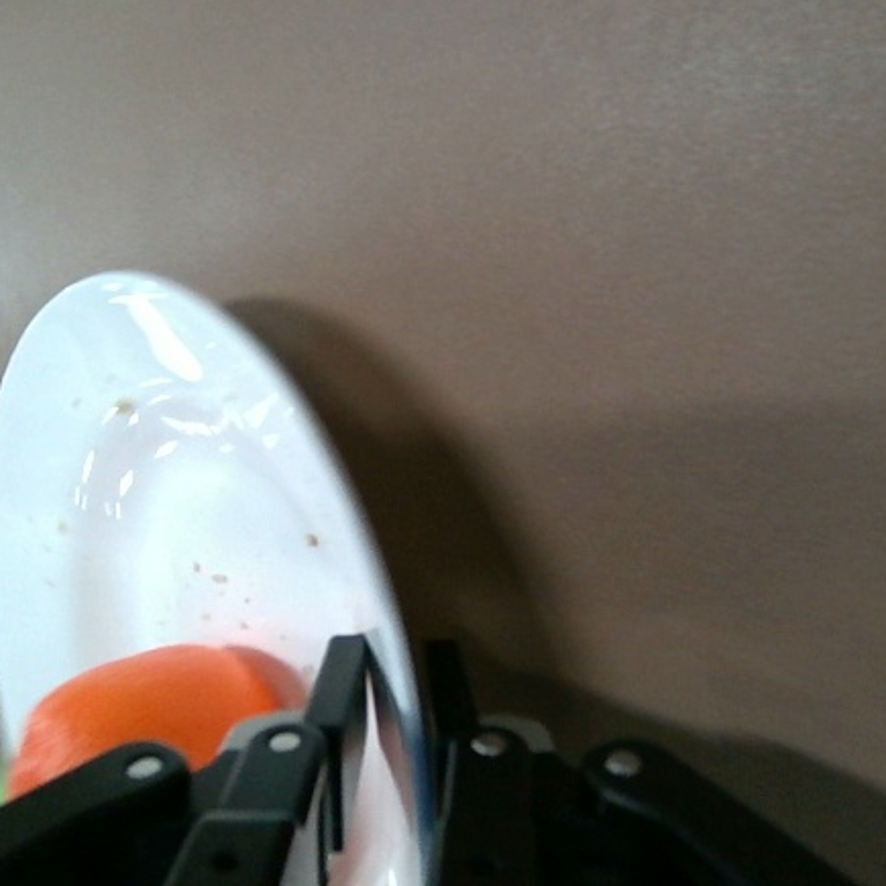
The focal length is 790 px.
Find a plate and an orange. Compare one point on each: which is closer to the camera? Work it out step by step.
Plate: at (172, 504), depth ~ 23.4 cm
Orange: at (180, 697), depth ~ 18.2 cm
Comparison: 18.2 < 23.4
Closer: orange
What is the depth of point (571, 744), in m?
0.153
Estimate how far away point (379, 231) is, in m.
0.171
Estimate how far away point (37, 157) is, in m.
0.303
